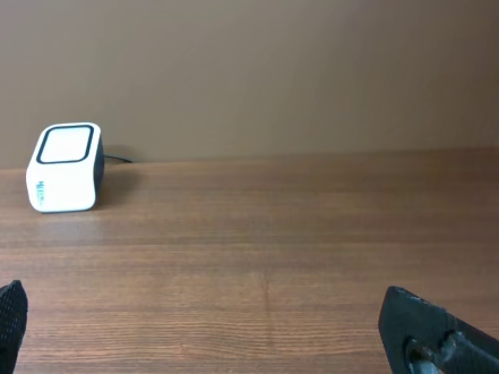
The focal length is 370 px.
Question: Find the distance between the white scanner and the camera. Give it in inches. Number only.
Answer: 18.9

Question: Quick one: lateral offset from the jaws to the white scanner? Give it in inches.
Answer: left by 7.2

